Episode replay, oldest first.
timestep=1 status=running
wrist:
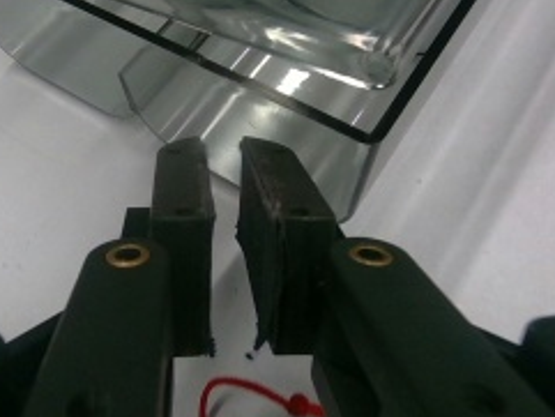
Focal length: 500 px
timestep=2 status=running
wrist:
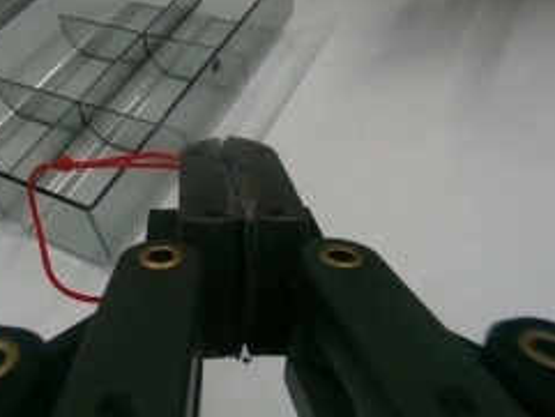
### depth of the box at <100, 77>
0.274m from the camera.

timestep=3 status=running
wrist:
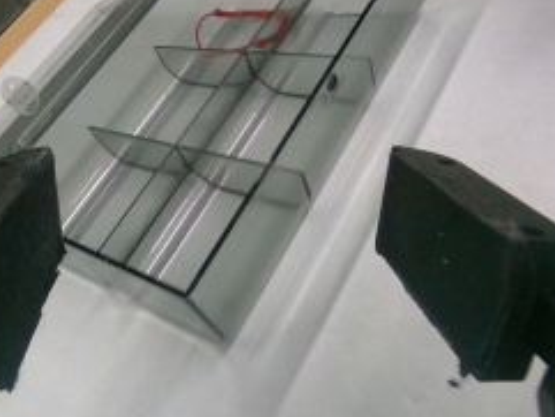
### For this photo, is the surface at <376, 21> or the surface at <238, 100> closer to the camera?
The surface at <376, 21>, I think.

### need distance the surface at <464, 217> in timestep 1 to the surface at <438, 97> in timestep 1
Just about 0.036m.

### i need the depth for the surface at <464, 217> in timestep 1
About 0.127m.

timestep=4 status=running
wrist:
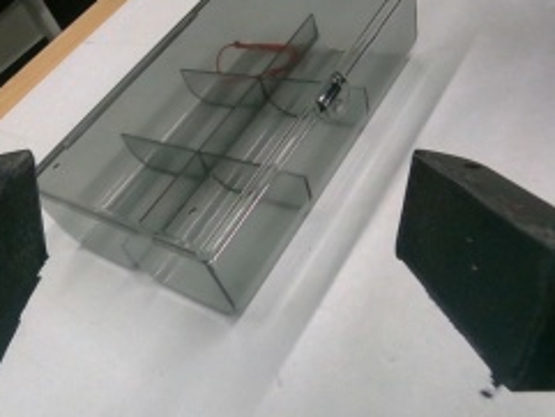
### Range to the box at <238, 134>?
0.272m.

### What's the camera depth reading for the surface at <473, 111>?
Roughly 0.254m from the viewpoint.

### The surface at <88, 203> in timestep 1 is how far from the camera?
Close to 0.126m.

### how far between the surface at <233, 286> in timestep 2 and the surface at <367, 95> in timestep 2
Somewhere around 0.200m.

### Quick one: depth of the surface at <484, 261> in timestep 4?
It's 0.090m away.

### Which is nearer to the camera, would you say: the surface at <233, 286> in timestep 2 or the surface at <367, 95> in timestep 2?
The surface at <233, 286> in timestep 2, it seems.

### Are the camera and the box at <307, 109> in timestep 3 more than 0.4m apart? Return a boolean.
false

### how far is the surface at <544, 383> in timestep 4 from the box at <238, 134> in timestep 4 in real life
0.208m or so.

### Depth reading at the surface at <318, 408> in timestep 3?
0.155m from the camera.

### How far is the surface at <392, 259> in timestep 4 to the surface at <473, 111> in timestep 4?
Somewhere around 0.091m.

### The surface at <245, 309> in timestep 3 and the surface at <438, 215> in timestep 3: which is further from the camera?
The surface at <245, 309> in timestep 3 sits farther back.

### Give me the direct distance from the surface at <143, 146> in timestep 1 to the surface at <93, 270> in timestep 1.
Around 0.072m, point to point.

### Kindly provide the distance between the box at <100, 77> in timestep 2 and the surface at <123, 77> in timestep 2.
Around 0.015m.

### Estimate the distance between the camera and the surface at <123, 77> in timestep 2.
0.271m.

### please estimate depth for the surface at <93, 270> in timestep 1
I'd estimate 0.068m.

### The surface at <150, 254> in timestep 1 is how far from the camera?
0.073m from the camera.

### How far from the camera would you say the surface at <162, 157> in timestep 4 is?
Around 0.268m.

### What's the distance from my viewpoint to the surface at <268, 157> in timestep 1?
The depth is 0.100m.

